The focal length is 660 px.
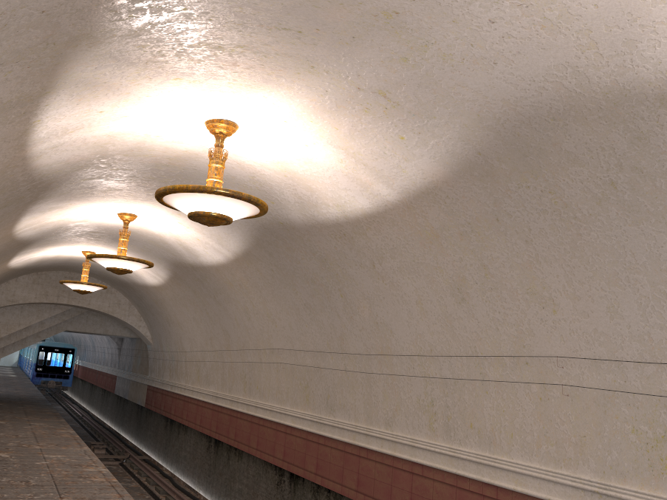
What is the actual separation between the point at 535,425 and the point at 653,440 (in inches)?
45.7

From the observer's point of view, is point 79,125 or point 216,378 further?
point 216,378

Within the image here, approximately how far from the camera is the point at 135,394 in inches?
848

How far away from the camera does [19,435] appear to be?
44.2ft

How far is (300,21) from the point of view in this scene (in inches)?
161

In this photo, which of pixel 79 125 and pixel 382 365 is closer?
pixel 79 125

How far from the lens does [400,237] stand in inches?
262

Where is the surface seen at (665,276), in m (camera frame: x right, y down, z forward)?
(2.24, 0.18, 4.47)

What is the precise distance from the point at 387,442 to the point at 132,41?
221 inches

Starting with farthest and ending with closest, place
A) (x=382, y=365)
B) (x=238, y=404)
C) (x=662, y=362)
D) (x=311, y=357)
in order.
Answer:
(x=238, y=404)
(x=311, y=357)
(x=382, y=365)
(x=662, y=362)

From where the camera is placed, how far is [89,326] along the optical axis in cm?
2104

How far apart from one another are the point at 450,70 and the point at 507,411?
333 cm

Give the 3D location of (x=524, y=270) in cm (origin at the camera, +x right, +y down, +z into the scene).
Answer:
(160, 17, 552)

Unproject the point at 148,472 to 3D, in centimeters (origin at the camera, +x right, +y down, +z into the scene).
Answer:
(-443, 534, 1564)

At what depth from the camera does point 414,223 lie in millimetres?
6306

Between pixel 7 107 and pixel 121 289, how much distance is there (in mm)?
15083

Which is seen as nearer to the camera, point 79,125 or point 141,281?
point 79,125

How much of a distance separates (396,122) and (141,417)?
17946 millimetres

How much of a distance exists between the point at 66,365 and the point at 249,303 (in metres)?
29.3

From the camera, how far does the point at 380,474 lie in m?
7.94

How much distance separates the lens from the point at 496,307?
6011mm

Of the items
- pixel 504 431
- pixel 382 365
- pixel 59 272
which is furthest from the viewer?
pixel 59 272

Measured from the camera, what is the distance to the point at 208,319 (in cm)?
1382
